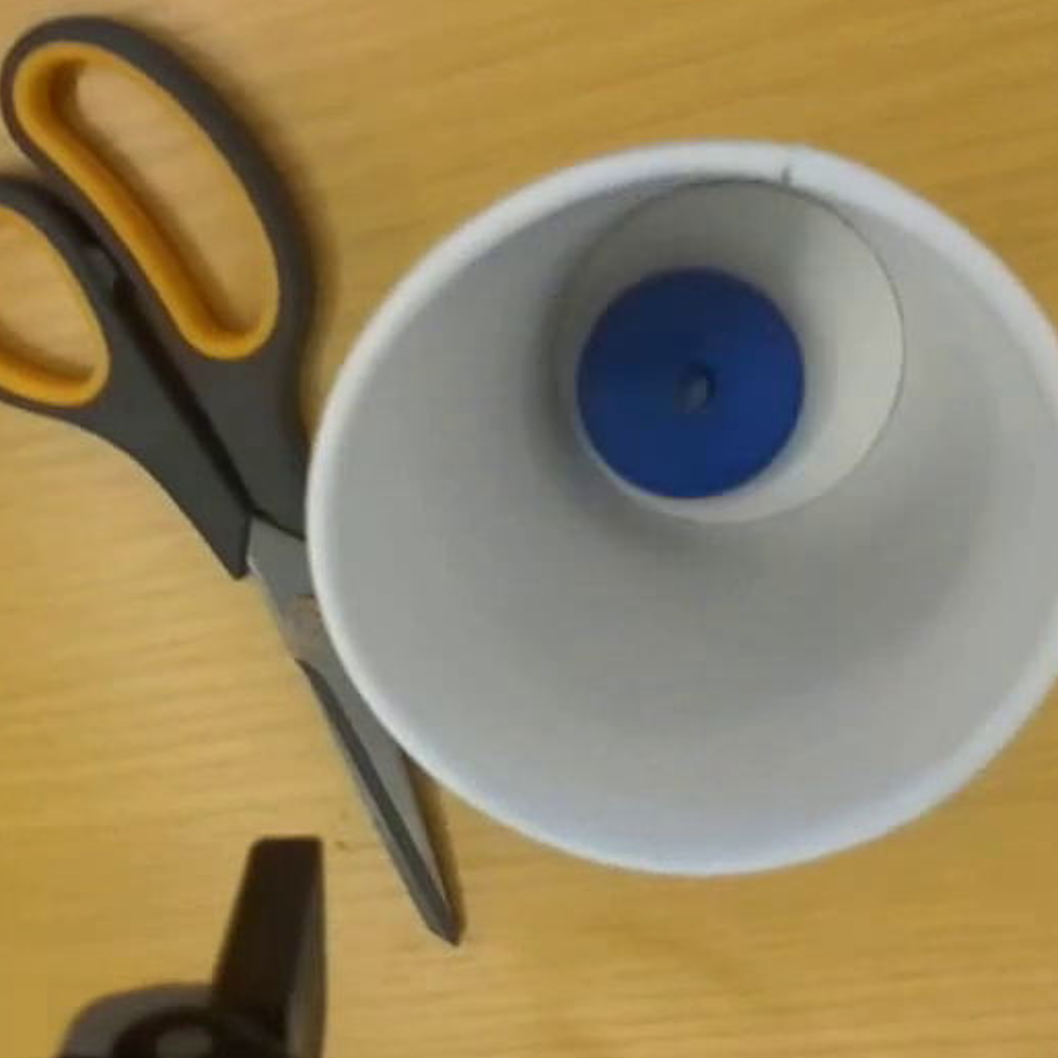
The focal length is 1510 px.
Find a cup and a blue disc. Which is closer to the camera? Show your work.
Cup: at (700, 659), depth ≈ 22.4 cm
Blue disc: at (655, 394), depth ≈ 26.8 cm
Depths: 22.4 < 26.8
Closer to the camera: cup
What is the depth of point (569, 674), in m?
0.215
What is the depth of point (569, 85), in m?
0.259
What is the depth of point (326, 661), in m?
0.308
